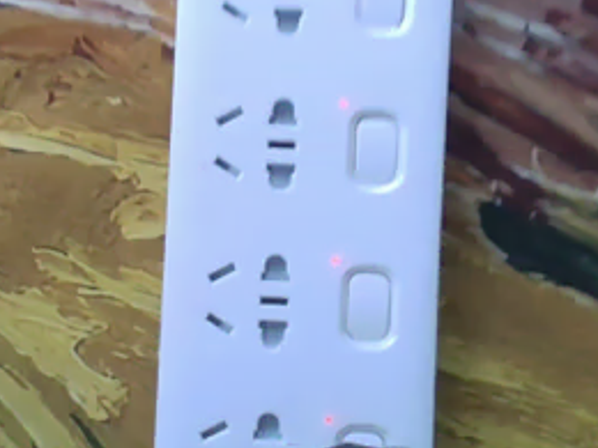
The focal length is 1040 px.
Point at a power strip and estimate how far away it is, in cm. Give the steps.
Position in the image: (316, 159)
Opposite edges: (168, 174), (441, 186)
Apparent size = sqrt((441 - 168)**2 + (186 - 174)**2) = 273 px
Real size ~ 7.3 cm
Depth = focal length * real size / apparent size = 1040 * 7.3 / 273 = 27.8 cm
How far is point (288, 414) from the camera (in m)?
0.275
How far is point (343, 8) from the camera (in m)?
0.278
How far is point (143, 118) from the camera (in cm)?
30.5
